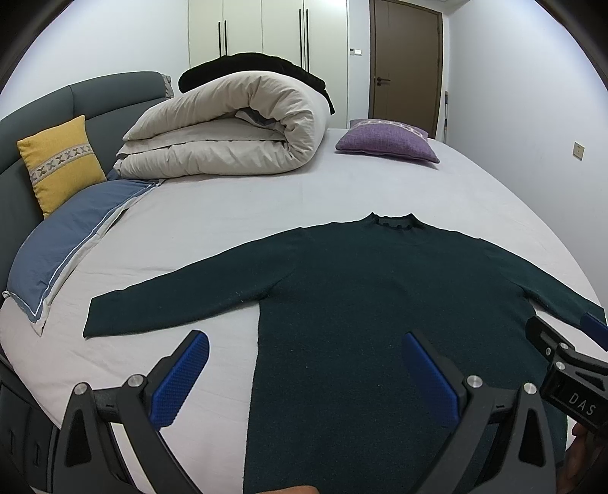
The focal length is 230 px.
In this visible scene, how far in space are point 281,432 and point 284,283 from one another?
0.21 metres

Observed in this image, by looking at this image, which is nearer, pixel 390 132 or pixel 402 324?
pixel 402 324

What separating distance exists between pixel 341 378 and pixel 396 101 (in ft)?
9.54

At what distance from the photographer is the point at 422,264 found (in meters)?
0.35

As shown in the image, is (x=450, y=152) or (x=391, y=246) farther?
(x=450, y=152)

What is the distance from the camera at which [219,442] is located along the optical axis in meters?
0.17

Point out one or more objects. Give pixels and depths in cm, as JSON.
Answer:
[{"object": "dark green sweater", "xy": [365, 304], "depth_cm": 30.2}, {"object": "bed sheet", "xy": [228, 212], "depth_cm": 52.2}]

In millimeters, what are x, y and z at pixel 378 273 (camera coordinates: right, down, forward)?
(117, 19, 347)

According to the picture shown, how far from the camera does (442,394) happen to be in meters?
0.07

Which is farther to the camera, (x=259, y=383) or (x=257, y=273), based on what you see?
(x=257, y=273)

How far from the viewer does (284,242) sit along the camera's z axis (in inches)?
16.20

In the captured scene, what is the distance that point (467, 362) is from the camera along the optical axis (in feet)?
0.70

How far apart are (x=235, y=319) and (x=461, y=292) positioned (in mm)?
341

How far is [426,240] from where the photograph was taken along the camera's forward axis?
401 mm

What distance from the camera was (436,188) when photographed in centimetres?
60.1

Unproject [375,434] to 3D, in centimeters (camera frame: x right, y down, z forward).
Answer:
(6.8, 16.1, 16.4)

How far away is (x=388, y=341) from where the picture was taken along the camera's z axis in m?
0.25

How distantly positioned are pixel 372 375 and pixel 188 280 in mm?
301
